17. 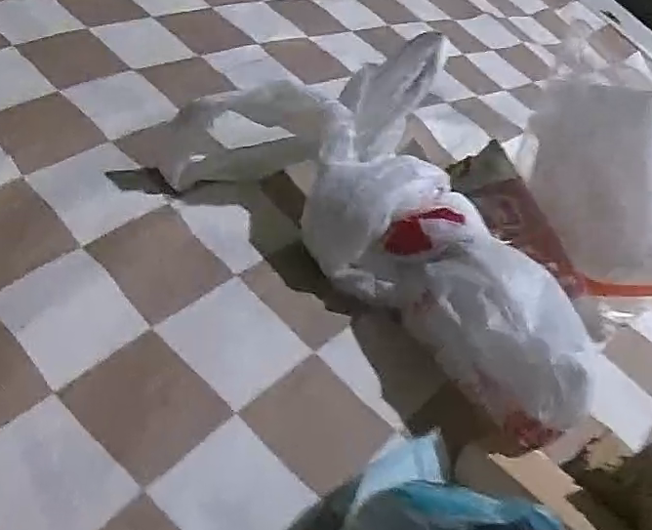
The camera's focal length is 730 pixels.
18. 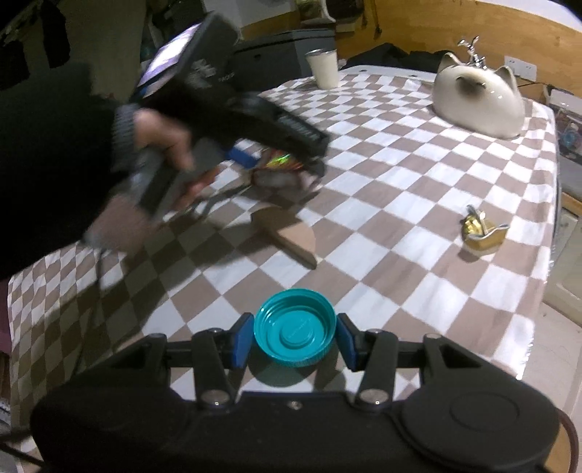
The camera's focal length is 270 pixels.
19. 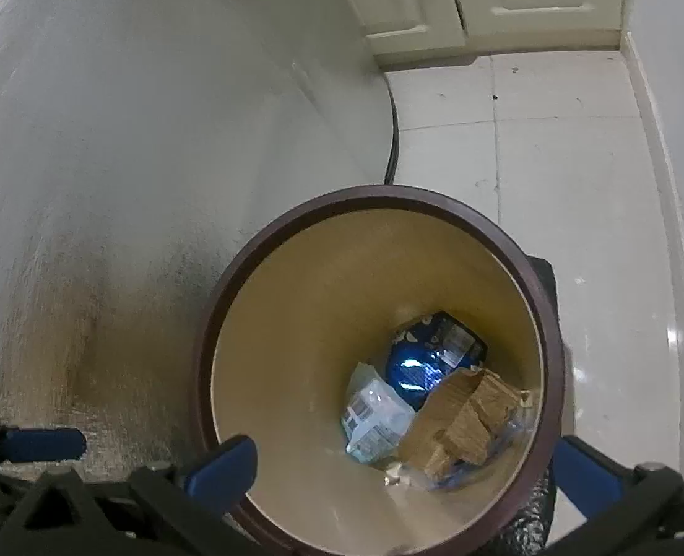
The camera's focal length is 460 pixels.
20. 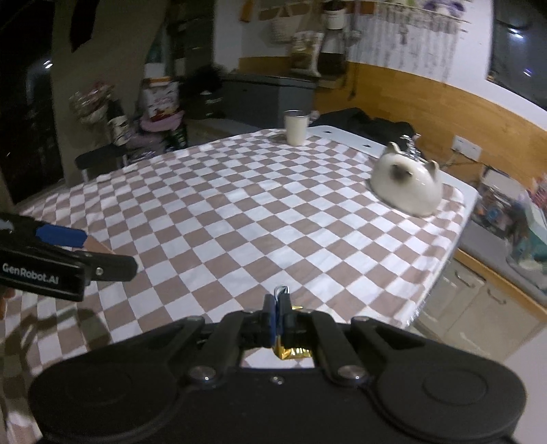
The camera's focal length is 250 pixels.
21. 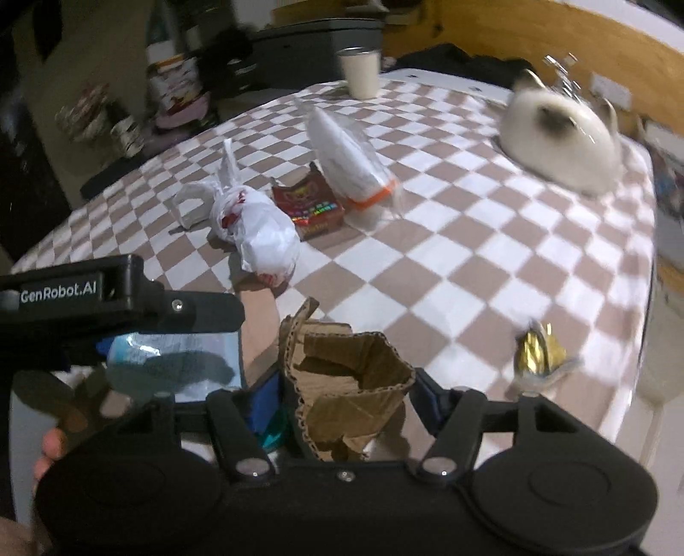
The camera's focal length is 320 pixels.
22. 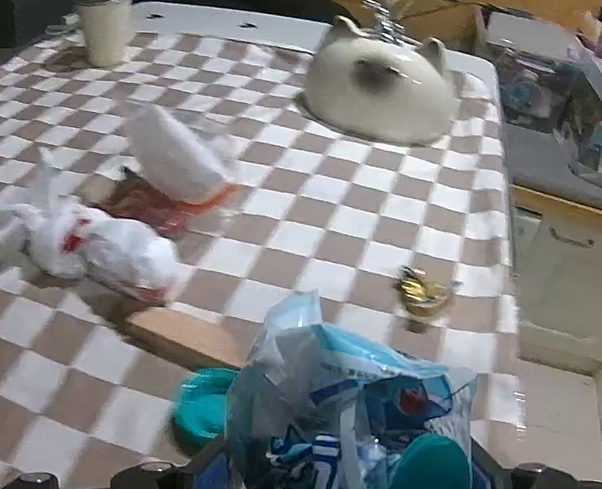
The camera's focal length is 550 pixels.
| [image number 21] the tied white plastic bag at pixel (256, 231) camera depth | 21.2 centimetres |
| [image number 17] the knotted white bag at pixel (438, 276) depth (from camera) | 24.0 centimetres |
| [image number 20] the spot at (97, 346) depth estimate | 22.1 centimetres |
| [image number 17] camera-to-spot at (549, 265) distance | 29.7 centimetres |
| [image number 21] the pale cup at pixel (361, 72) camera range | 48.3 centimetres |
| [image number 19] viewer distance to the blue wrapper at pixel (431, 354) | 45.2 centimetres |
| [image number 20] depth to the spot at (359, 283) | 32.9 centimetres |
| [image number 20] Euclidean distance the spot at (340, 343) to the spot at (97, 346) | 29.2 centimetres |
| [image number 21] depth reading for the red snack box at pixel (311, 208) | 27.2 centimetres |
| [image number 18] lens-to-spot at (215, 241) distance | 26.7 centimetres |
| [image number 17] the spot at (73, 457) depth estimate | 18.0 centimetres |
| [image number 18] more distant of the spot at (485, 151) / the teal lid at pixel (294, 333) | The spot at (485, 151) |
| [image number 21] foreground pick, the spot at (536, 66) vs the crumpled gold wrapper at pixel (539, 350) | The crumpled gold wrapper at pixel (539, 350) |
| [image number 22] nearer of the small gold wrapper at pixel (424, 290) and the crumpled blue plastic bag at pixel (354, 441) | The crumpled blue plastic bag |
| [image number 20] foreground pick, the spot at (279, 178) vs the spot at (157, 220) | The spot at (157, 220) |
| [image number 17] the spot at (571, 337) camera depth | 22.4 centimetres |
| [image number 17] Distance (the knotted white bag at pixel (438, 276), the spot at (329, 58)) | 18.5 centimetres |
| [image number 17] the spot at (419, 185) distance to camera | 25.1 centimetres |
